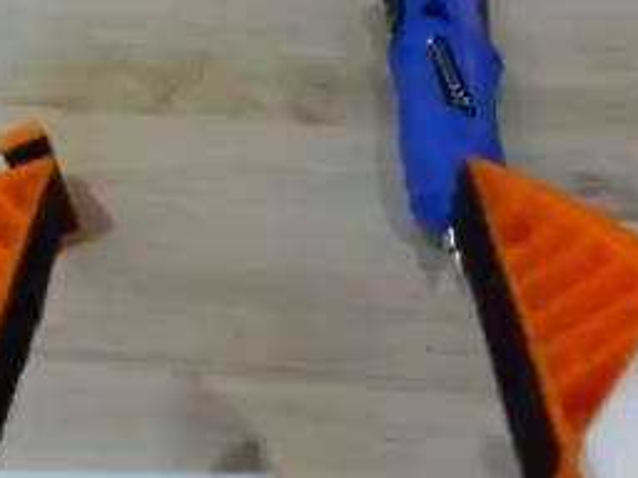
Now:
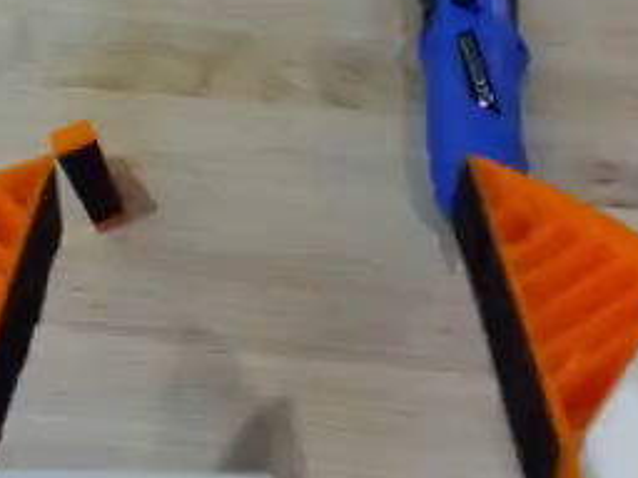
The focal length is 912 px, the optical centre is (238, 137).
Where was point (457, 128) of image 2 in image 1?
[432, 134]
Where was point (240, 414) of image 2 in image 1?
[212, 441]
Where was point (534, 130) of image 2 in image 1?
[513, 142]
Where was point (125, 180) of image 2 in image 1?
[83, 199]
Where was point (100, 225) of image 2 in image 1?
hidden
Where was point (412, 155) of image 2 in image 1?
[386, 170]
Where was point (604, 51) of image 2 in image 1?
[579, 65]
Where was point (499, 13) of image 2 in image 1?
[471, 24]
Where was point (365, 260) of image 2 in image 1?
[339, 277]
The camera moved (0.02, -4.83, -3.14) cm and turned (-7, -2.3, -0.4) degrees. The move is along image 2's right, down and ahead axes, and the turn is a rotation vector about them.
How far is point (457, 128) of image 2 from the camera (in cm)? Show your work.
Match in image 1: (432, 134)
Lens distortion: small
Without the rotation = (432, 134) rotated by (7, 2.3, 0.4) degrees = (473, 23)
Shift in y = 23 - 128 = -105 px
Pixels from centre = 23 - 137 = -114 px
Depth = (focal length * move down - pixels from centre * move ahead) / shift = (912 * (-4.83) - (-114) * (-3.14)) / (-105) = (-4404.96 - 357.96) / (-105) = -4762.92 / (-105) = 45.4 cm
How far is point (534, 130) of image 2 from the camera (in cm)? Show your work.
Match in image 1: (513, 142)
Lens distortion: small
Without the rotation = (513, 142) rotated by (7, 2.3, 0.4) degrees = (556, 32)
Shift in y = 32 - 130 = -98 px
Pixels from centre = 32 - 137 = -105 px
Depth = (focal length * move down - pixels from centre * move ahead) / shift = (912 * (-4.83) - (-105) * (-3.14)) / (-98) = (-4404.96 - 329.7) / (-98) = -4734.66 / (-98) = 48.3 cm
